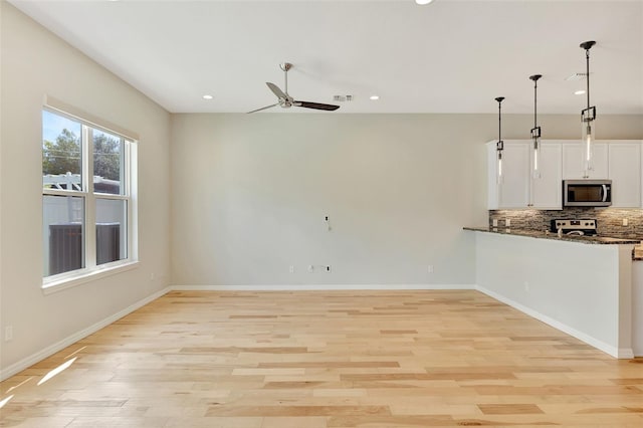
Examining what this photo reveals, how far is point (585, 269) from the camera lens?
341 centimetres

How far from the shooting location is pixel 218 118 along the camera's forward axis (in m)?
5.60

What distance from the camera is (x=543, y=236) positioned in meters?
3.86

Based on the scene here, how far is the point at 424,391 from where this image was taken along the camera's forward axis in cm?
245

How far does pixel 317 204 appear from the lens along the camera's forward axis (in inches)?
222

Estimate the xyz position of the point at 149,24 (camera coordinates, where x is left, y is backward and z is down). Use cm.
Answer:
(153, -290, -168)

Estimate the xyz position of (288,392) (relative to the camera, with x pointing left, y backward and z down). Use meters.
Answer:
(0.25, -2.45, 1.34)

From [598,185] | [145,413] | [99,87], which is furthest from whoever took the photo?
[598,185]

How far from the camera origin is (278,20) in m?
2.83

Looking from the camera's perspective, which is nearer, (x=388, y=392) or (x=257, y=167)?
(x=388, y=392)

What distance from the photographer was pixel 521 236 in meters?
4.32

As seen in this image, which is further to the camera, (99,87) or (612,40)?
(99,87)

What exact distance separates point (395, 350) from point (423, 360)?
0.30m

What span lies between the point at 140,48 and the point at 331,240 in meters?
3.74

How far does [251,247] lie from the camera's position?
18.4ft

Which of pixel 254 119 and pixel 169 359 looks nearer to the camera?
pixel 169 359

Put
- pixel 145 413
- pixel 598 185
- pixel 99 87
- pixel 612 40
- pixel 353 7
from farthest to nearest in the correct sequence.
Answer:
1. pixel 598 185
2. pixel 99 87
3. pixel 612 40
4. pixel 353 7
5. pixel 145 413

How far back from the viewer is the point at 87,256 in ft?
12.1

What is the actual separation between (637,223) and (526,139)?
2.36 meters

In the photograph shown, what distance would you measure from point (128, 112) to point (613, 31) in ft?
17.9

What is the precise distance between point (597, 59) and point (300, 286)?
4914 mm

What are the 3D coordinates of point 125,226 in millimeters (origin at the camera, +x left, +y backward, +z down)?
(2747, -4555, 176)

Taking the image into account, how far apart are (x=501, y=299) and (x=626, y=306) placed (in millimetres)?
1952
